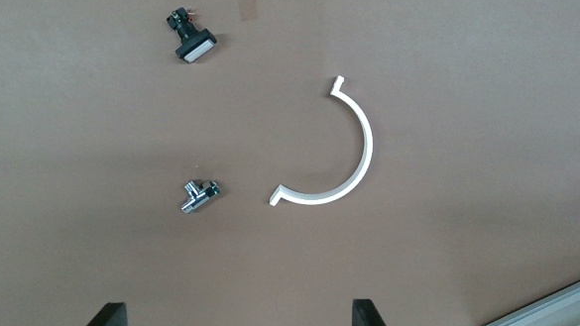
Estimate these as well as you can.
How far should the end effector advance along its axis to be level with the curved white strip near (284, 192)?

0.370 m

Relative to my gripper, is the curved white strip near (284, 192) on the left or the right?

Right

